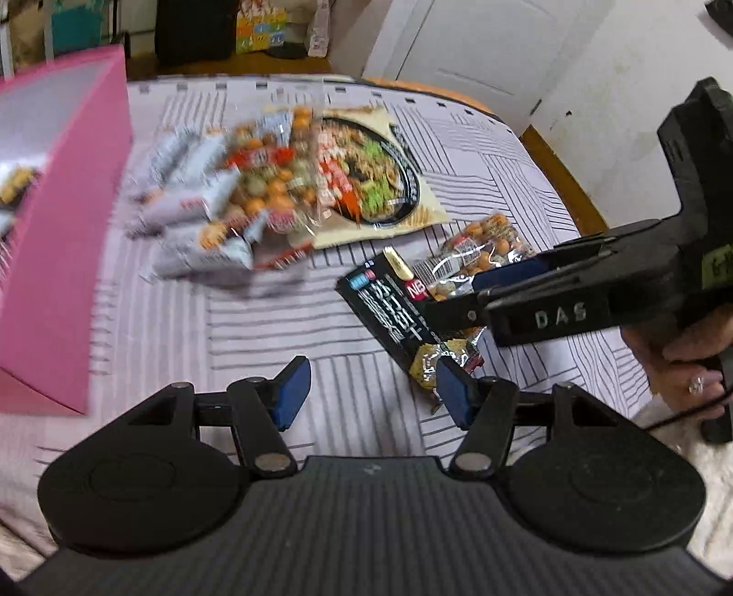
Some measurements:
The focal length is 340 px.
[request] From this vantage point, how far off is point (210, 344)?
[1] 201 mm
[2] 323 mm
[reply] 1
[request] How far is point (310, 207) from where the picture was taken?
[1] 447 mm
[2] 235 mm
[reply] 2
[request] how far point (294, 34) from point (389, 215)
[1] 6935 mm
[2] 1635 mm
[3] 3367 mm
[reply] 2
